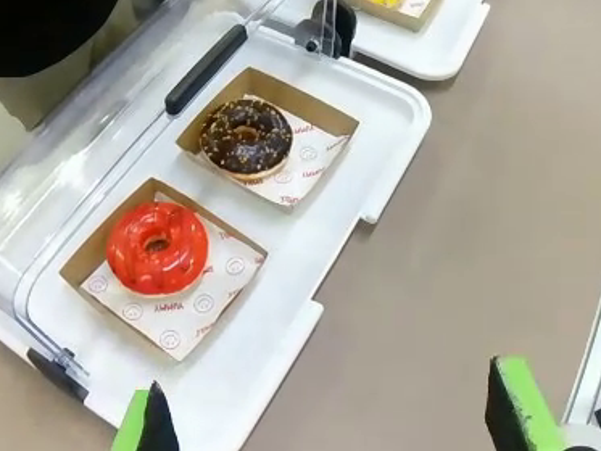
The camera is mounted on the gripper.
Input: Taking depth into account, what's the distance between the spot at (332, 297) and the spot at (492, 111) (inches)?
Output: Roughly 12.1 inches in a straight line.
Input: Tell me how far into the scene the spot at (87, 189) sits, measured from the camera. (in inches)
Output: It's roughly 14.3 inches from the lens.
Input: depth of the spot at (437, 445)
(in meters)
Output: It's 0.471 meters away.
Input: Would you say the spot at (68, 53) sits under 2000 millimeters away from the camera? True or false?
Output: true
